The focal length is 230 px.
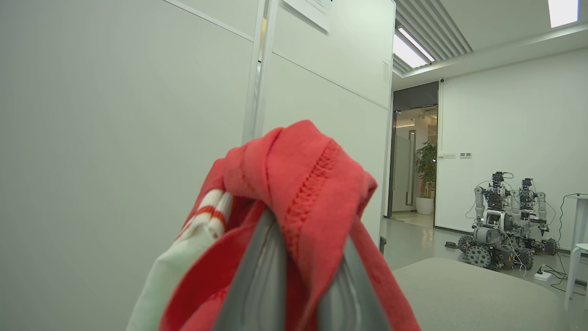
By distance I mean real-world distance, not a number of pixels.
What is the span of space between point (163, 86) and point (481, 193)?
3147 millimetres

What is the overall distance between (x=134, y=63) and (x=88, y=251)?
53.6 cm

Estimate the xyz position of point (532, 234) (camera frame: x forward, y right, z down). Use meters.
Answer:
(2.484, 2.756, 0.807)

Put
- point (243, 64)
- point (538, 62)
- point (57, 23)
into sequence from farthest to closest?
point (538, 62)
point (243, 64)
point (57, 23)

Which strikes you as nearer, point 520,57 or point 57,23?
point 57,23

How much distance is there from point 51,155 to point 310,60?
102.7 centimetres

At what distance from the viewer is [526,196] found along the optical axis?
2.598 m

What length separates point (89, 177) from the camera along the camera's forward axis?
0.578 metres

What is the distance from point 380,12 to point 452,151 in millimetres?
2970

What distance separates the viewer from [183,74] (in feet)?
2.363

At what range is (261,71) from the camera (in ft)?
3.032

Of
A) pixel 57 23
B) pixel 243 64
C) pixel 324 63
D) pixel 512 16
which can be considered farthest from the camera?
pixel 512 16

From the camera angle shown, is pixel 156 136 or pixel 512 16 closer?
pixel 156 136

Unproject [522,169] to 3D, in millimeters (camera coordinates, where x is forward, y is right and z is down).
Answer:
(2911, 3089, 59)

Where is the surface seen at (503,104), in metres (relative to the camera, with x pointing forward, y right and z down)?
(3.160, 3.087, -0.897)

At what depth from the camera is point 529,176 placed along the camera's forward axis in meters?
2.843

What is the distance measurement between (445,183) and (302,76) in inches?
140.37

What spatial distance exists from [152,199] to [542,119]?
14.337ft

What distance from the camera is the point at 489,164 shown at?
3195mm

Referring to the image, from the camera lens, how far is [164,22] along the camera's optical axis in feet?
2.217

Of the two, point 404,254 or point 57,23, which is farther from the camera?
point 404,254

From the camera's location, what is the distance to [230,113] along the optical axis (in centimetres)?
83.3

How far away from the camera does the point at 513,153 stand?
3000 millimetres
